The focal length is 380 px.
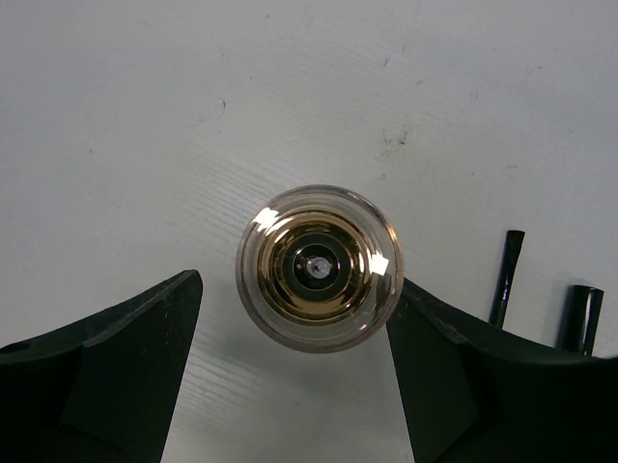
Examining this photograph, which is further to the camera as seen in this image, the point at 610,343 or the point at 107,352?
the point at 610,343

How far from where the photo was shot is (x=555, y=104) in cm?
20.3

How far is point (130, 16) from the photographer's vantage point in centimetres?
20.0

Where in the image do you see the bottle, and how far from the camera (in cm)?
[319, 267], 8.6 cm

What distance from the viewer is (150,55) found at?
199 millimetres

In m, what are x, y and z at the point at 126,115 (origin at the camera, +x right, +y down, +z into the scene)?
(-0.093, -0.064, 0.196)

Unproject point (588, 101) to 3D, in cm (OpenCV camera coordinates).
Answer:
(15.6, -7.5, 20.4)

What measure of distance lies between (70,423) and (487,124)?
216mm

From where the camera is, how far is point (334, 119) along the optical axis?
0.199 m

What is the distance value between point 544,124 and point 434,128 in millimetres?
61

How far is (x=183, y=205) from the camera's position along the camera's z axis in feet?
0.631

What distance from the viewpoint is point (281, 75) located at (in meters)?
0.200

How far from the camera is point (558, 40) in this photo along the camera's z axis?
0.207 meters

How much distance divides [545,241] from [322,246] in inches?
6.51

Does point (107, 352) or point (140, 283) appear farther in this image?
point (140, 283)

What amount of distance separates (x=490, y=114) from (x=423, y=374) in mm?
160

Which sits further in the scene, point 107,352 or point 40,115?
point 40,115

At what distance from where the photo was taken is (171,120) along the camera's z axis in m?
0.196
